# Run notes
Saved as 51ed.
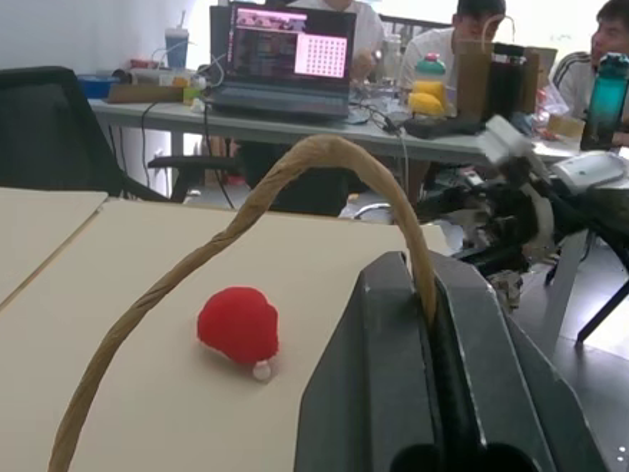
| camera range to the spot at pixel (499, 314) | 7.1 cm |
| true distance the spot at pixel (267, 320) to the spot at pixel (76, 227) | 34.2 cm |
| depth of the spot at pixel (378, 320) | 7.0 cm |
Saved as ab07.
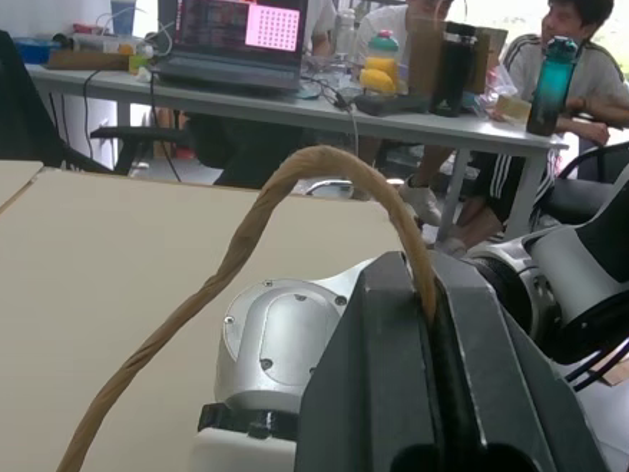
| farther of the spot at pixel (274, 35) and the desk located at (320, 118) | the spot at pixel (274, 35) |
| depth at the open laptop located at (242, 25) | 141.1 cm |
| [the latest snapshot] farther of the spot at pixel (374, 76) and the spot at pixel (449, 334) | the spot at pixel (374, 76) |
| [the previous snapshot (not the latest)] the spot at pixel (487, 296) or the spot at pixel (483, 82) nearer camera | the spot at pixel (487, 296) |
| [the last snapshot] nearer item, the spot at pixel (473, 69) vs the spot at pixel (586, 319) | the spot at pixel (586, 319) |
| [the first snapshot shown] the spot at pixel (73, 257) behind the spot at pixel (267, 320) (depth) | 15.9 cm |
